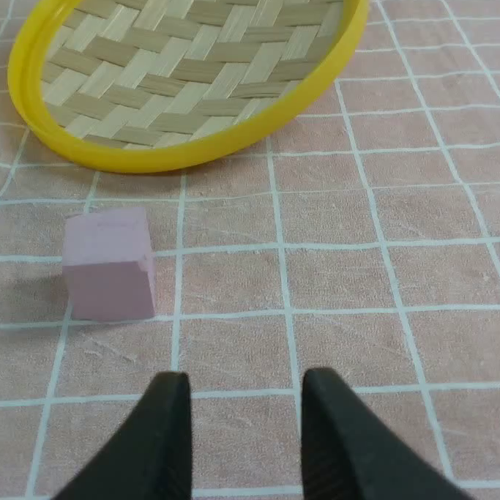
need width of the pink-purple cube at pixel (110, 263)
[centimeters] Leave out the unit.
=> 3.7
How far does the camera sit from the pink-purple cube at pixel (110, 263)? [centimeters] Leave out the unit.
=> 26.1
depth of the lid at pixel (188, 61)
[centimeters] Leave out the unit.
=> 41.2
